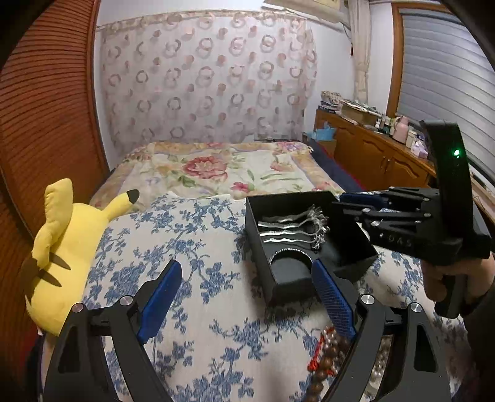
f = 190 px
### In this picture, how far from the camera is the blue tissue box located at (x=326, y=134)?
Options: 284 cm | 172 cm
172 cm

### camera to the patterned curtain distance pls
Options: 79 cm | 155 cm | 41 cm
155 cm

